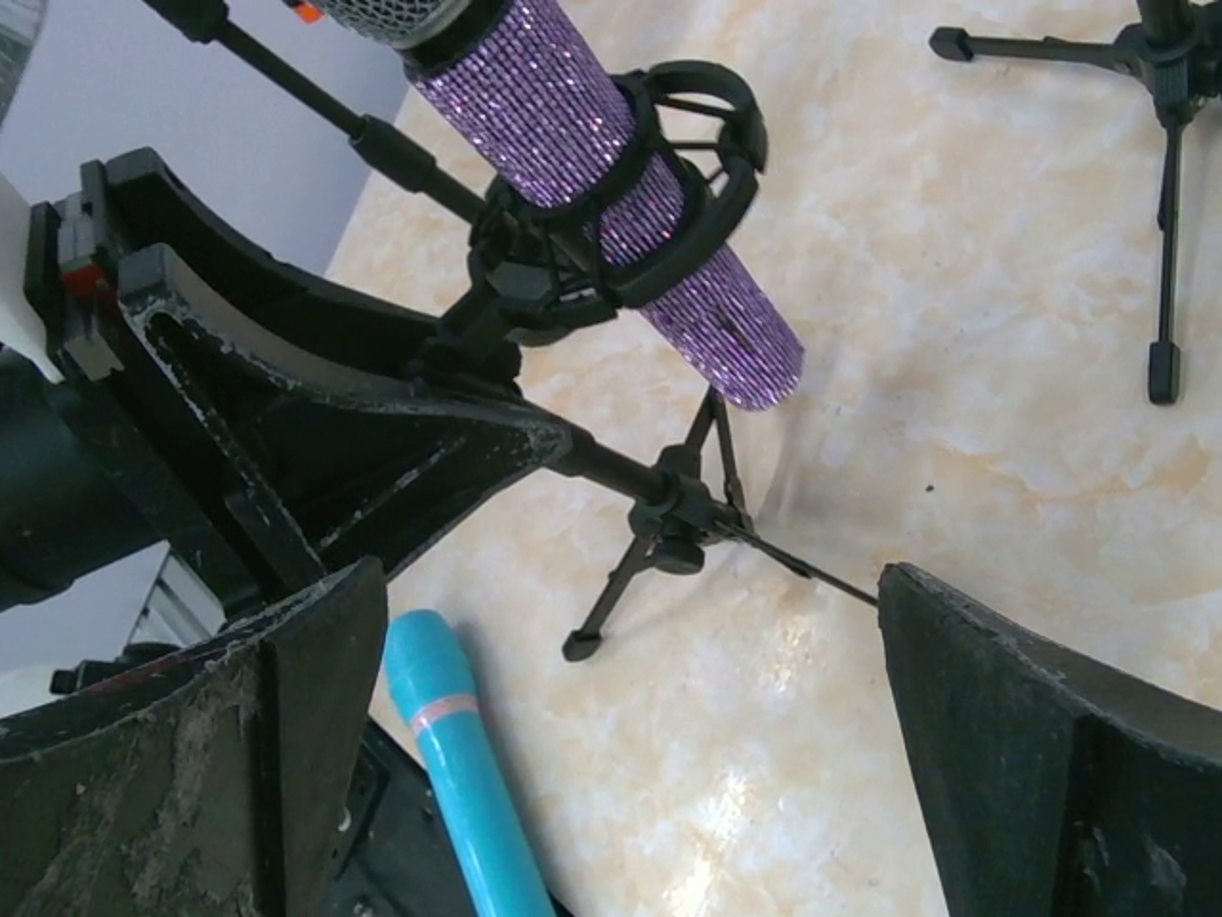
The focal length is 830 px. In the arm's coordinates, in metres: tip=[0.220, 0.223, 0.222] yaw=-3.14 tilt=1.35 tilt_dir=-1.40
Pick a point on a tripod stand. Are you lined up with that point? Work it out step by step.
Tripod stand: at (1201, 52)
Where the gripper would land if lowered straight down: (981, 710)
Offset right in the image ≈ 0.123 m
Offset up in the image ≈ 0.202 m
Image right, in the arm's axes = (cos(yaw), sin(yaw)) = (cos(-3.14), sin(-3.14)) = (-1.000, -0.002)
Image up, in the arm's axes = (-sin(yaw), cos(yaw)) = (0.002, -1.000)
Move = offset right × image right + offset up × image up = 0.123 × (-1.000, -0.002) + 0.202 × (0.002, -1.000) = (-0.123, -0.202) m
Goal = tip + move = (0.220, 0.223) + (-0.123, -0.202) = (0.097, 0.021) m
Distance to move = √((-0.123)² + (-0.202)²) = 0.237 m
Lined up (within 0.02 m)? 0.237 ≥ 0.02, so no
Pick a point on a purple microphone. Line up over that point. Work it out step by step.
Purple microphone: at (503, 67)
Where the gripper would land if lowered straight down: (981, 710)
Offset right in the image ≈ -0.020 m
Offset up in the image ≈ 0.119 m
Image right, in the arm's axes = (cos(yaw), sin(yaw)) = (cos(-3.14), sin(-3.14)) = (-1.000, -0.002)
Image up, in the arm's axes = (-sin(yaw), cos(yaw)) = (0.002, -1.000)
Move = offset right × image right + offset up × image up = -0.020 × (-1.000, -0.002) + 0.119 × (0.002, -1.000) = (0.020, -0.119) m
Goal = tip + move = (0.220, 0.223) + (0.020, -0.119) = (0.240, 0.104) m
Distance to move = √(0.020² + (-0.119)²) = 0.121 m
Lined up to begin with (within 0.02 m)? 0.121 ≥ 0.02, so no
